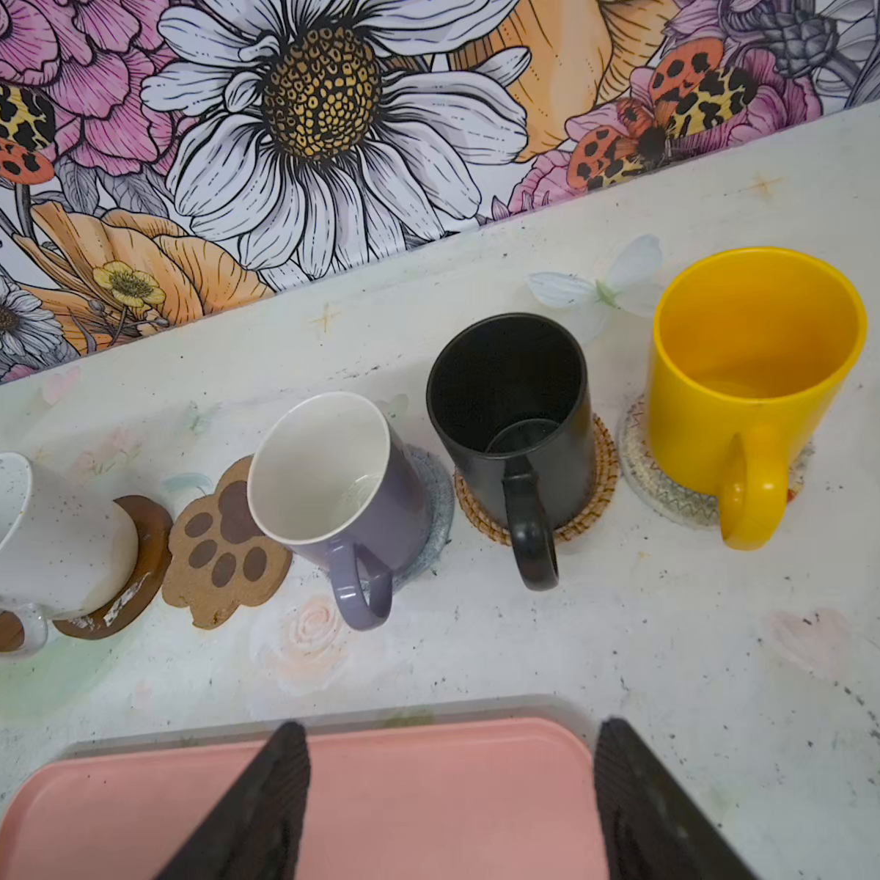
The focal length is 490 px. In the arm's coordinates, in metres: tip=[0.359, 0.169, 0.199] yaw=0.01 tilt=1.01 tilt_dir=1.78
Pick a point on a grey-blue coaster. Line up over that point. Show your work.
Grey-blue coaster: at (438, 496)
Going straight down, the gripper lands at: (558, 754)
Error right in the image ~ -0.066 m
Error up in the image ~ 0.145 m
Image right, in the arm's axes = (cos(yaw), sin(yaw)) = (cos(0.01), sin(0.01)) = (1.000, 0.010)
Image up, in the arm's axes = (-sin(yaw), cos(yaw)) = (-0.010, 1.000)
Move = error right * image right + error up * image up = -0.066 * (1.000, 0.010) + 0.145 * (-0.010, 1.000) = (-0.067, 0.144) m
New position = tip + move = (0.359, 0.169) + (-0.067, 0.144) = (0.292, 0.313) m
Distance to move = sqrt((-0.067)**2 + 0.144**2) = 0.159 m
Lined up before the move (within 0.02 m)? 0.159 >= 0.02, so no
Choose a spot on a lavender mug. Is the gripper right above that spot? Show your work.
Lavender mug: at (355, 529)
Going straight down, the gripper lands at: (558, 754)
Error right in the image ~ -0.082 m
Error up in the image ~ 0.094 m
Image right, in the arm's axes = (cos(yaw), sin(yaw)) = (cos(0.01), sin(0.01)) = (1.000, 0.010)
Image up, in the arm's axes = (-sin(yaw), cos(yaw)) = (-0.010, 1.000)
Move = error right * image right + error up * image up = -0.082 * (1.000, 0.010) + 0.094 * (-0.010, 1.000) = (-0.083, 0.093) m
New position = tip + move = (0.359, 0.169) + (-0.083, 0.093) = (0.276, 0.262) m
Distance to move = sqrt((-0.083)**2 + 0.093**2) = 0.125 m
Lined up (within 0.02 m)? 0.125 >= 0.02, so no
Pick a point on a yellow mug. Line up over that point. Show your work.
Yellow mug: at (760, 316)
Going straight down, the gripper lands at: (558, 754)
Error right in the image ~ 0.130 m
Error up in the image ~ 0.180 m
Image right, in the arm's axes = (cos(yaw), sin(yaw)) = (cos(0.01), sin(0.01)) = (1.000, 0.010)
Image up, in the arm's axes = (-sin(yaw), cos(yaw)) = (-0.010, 1.000)
Move = error right * image right + error up * image up = 0.130 * (1.000, 0.010) + 0.180 * (-0.010, 1.000) = (0.128, 0.181) m
New position = tip + move = (0.359, 0.169) + (0.128, 0.181) = (0.487, 0.350) m
Distance to move = sqrt(0.128**2 + 0.181**2) = 0.222 m
Lined up before the move (within 0.02 m)? 0.222 >= 0.02, so no
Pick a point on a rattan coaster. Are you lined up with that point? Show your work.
Rattan coaster: at (491, 533)
Going straight down, the gripper lands at: (558, 754)
Error right in the image ~ -0.030 m
Error up in the image ~ 0.116 m
Image right, in the arm's axes = (cos(yaw), sin(yaw)) = (cos(0.01), sin(0.01)) = (1.000, 0.010)
Image up, in the arm's axes = (-sin(yaw), cos(yaw)) = (-0.010, 1.000)
Move = error right * image right + error up * image up = -0.030 * (1.000, 0.010) + 0.116 * (-0.010, 1.000) = (-0.031, 0.116) m
New position = tip + move = (0.359, 0.169) + (-0.031, 0.116) = (0.328, 0.285) m
Distance to move = sqrt((-0.031)**2 + 0.116**2) = 0.120 m
Lined up (within 0.02 m)? 0.120 >= 0.02, so no
